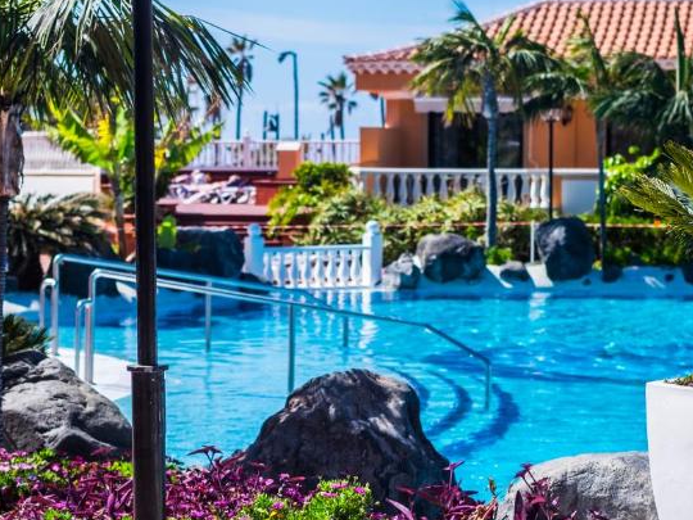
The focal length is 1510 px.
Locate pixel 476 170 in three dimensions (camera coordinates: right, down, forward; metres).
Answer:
(2.84, -1.96, 33.08)

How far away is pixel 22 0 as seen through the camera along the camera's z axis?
10.6 m

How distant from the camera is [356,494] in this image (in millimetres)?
8258

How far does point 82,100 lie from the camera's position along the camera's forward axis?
426 inches

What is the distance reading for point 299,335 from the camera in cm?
2304

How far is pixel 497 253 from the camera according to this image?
94.2 feet

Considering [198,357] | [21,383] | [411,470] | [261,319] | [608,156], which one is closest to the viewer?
[411,470]

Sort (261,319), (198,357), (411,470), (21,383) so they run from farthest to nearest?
1. (261,319)
2. (198,357)
3. (21,383)
4. (411,470)

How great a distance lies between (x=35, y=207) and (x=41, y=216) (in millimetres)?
274

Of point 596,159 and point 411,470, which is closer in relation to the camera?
point 411,470

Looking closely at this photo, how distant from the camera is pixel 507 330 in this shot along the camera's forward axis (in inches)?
917

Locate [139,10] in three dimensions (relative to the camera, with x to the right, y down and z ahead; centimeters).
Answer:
(-93, -112, 680)

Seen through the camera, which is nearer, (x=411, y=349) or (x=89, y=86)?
(x=89, y=86)

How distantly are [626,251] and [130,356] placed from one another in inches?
506

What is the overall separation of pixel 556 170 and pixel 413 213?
143 inches

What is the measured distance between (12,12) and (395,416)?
3744mm

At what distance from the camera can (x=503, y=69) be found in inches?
1133

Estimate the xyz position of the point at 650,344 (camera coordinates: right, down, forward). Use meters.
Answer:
(4.40, 1.23, 21.99)

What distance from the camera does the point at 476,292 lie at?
2766 cm

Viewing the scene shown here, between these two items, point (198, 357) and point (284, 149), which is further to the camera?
point (284, 149)

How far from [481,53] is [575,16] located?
9833 mm

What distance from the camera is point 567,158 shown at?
114ft

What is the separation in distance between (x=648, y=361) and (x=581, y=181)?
11.6 meters
